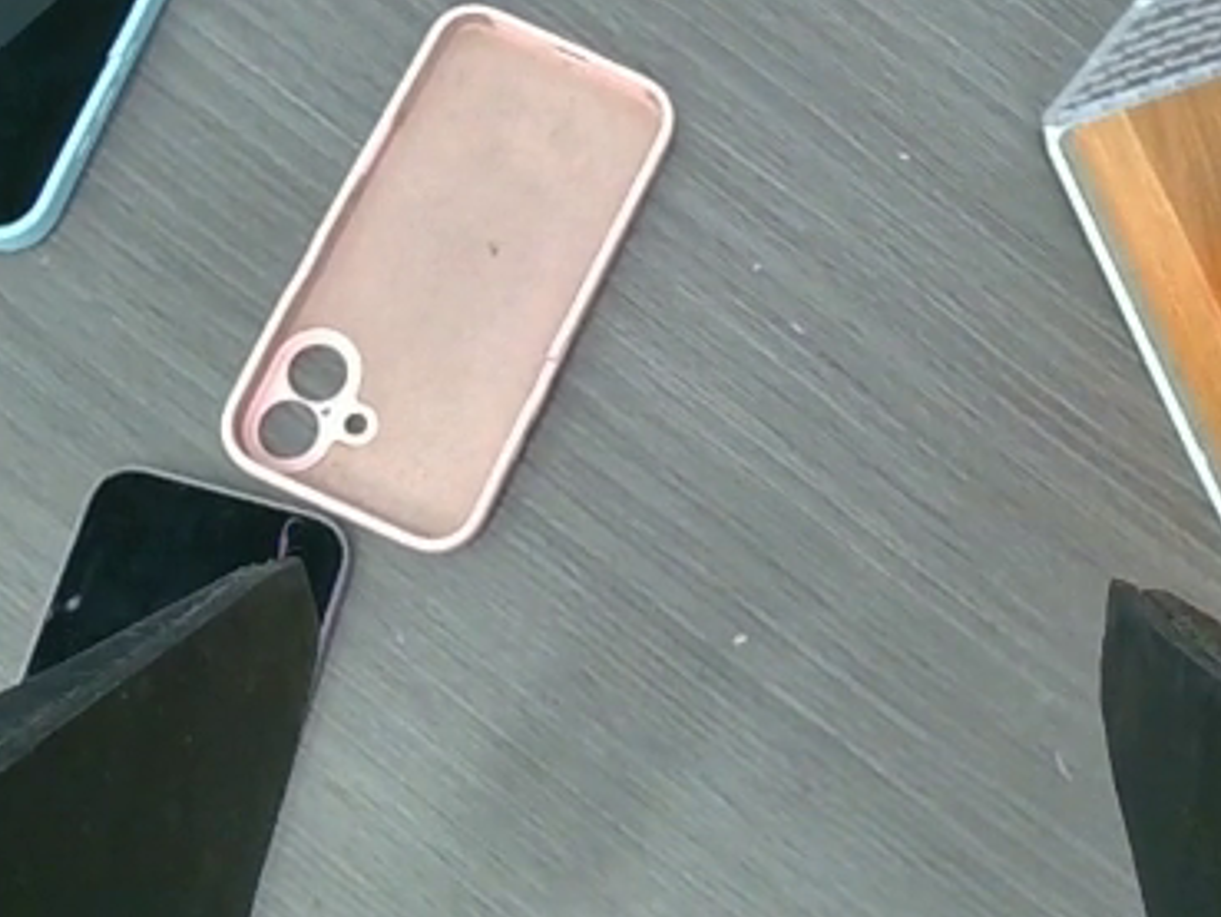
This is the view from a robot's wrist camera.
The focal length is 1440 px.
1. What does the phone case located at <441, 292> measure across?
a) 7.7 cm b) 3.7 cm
a
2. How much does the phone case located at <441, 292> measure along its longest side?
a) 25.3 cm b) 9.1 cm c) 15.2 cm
c
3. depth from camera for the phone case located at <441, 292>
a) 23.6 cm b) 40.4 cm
b
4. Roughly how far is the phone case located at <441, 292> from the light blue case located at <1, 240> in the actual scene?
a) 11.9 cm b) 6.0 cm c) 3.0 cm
a
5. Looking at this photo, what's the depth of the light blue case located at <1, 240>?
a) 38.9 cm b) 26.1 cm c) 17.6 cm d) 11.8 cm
a
